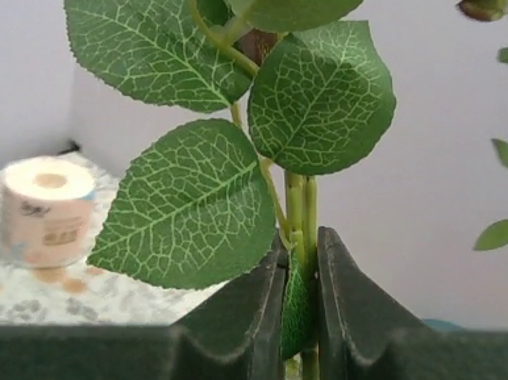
In the real world, the longest dimension of the paper roll is about 14.3 centimeters.
The estimated depth of the paper roll from the camera is 63.1 centimeters.
